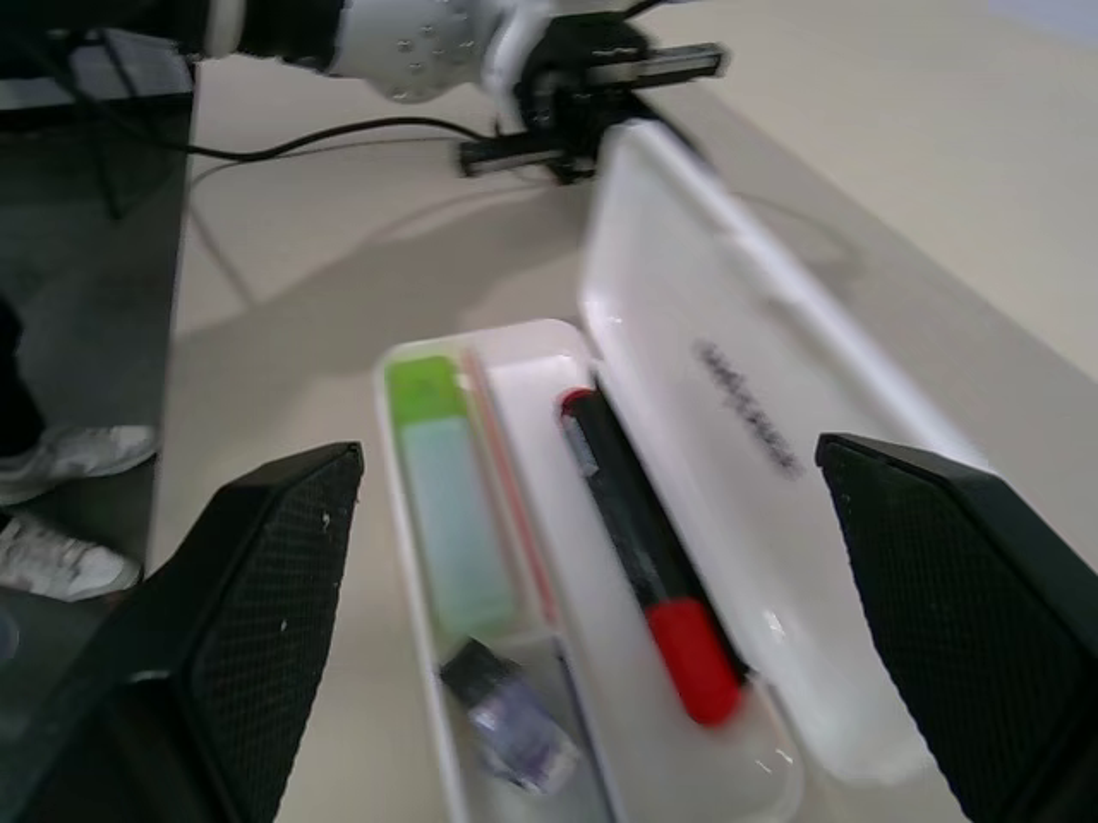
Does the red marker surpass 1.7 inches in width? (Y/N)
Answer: N.
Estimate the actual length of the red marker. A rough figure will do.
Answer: ~5 inches.
